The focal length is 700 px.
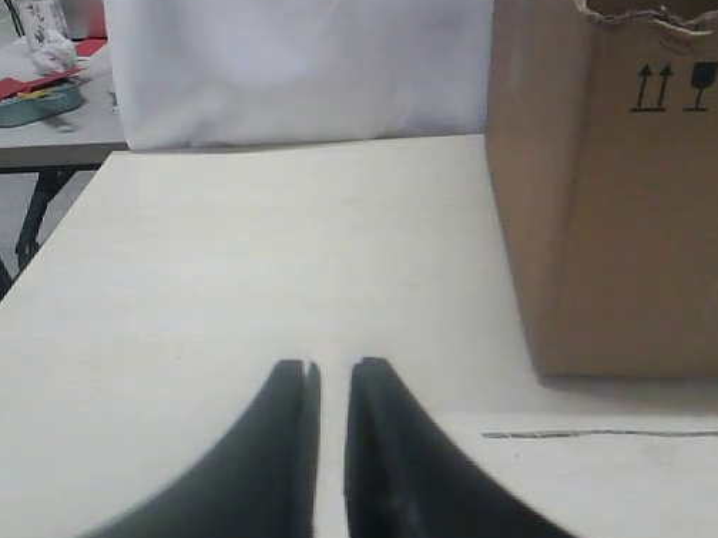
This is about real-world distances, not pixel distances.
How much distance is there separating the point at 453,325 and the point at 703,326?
13.5cm

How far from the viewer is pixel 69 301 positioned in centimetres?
47.9

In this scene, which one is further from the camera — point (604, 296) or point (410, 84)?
point (410, 84)

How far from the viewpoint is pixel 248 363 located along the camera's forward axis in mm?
412

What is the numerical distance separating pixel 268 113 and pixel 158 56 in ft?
0.357

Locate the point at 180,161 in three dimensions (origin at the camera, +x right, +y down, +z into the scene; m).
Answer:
(-0.169, -0.102, 0.658)

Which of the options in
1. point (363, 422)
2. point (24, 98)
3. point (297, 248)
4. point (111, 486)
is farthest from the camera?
point (24, 98)

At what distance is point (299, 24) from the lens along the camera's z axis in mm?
609

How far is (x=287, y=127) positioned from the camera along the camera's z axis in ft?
2.180

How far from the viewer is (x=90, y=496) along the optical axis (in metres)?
0.339

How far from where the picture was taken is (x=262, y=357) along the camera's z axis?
41.5 centimetres

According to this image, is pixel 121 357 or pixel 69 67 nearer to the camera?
pixel 121 357

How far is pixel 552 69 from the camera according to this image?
1.144ft

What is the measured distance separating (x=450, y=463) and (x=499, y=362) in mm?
324

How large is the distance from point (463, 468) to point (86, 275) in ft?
1.551

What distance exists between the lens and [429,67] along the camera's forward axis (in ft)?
2.080

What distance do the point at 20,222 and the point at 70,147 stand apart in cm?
32.2

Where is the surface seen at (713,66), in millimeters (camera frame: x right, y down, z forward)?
(139, -80, 282)

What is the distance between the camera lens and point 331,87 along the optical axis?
2.101 ft

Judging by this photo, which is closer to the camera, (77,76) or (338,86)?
(338,86)

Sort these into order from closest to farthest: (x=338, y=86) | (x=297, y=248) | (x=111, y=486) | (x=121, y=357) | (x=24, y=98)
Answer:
(x=111, y=486) → (x=121, y=357) → (x=297, y=248) → (x=338, y=86) → (x=24, y=98)

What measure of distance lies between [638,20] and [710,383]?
0.653 ft

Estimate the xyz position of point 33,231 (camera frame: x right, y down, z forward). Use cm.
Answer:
(-45.0, -5.2, 96.1)
